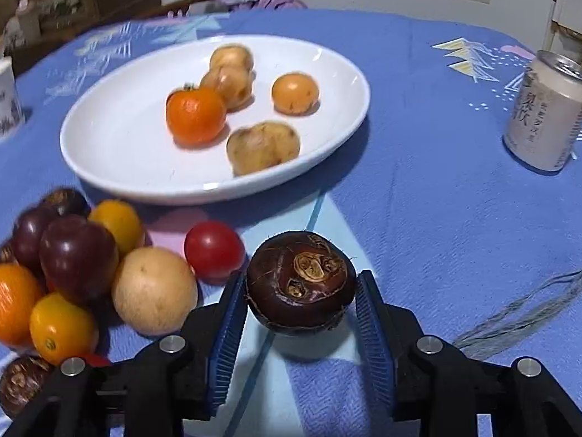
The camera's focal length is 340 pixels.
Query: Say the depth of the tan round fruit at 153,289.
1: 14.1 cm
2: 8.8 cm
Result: 1
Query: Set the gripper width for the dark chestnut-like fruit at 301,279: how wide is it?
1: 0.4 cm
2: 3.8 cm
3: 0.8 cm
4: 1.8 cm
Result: 2
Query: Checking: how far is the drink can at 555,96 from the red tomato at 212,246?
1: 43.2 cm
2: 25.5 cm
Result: 2
